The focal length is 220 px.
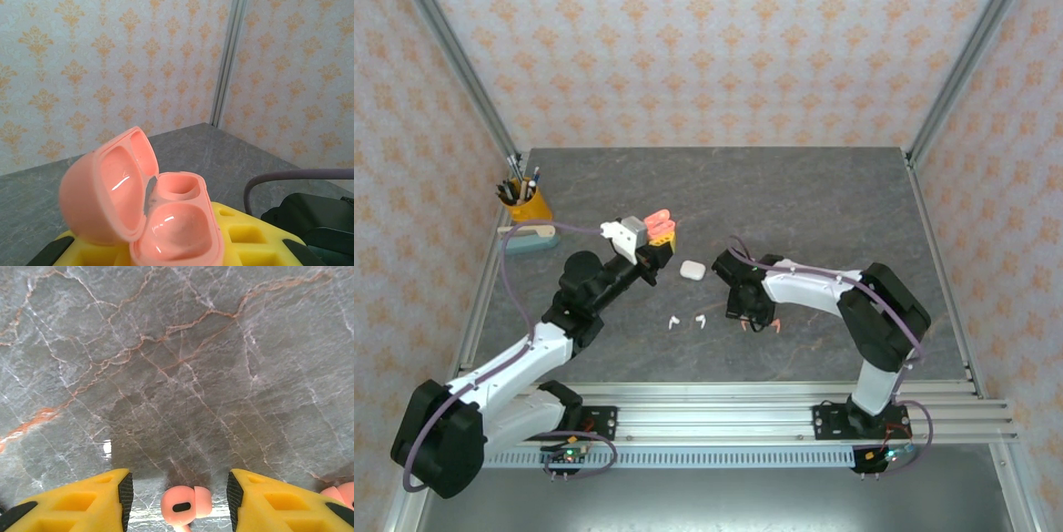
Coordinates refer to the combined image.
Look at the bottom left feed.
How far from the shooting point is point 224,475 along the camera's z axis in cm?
9.3

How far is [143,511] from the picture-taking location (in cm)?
10.4

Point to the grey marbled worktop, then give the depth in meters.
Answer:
(177, 349), 0.079 meters

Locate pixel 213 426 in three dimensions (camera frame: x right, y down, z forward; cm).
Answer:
(1.4, 1.2, 8.7)

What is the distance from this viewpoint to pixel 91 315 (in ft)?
0.254

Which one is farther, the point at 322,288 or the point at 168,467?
the point at 168,467

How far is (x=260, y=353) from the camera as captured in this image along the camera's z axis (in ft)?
0.251

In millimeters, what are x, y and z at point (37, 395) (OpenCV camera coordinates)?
(-59, -1, 89)

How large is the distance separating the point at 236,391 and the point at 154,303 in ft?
0.141

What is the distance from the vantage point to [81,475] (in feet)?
0.329

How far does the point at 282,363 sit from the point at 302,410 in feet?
0.068

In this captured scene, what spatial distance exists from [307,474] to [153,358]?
79 mm

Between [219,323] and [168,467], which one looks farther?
[168,467]

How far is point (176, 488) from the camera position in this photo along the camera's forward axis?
3.62 inches

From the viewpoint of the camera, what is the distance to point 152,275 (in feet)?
0.236

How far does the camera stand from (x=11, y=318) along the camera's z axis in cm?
8.0

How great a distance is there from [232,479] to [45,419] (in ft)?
0.270
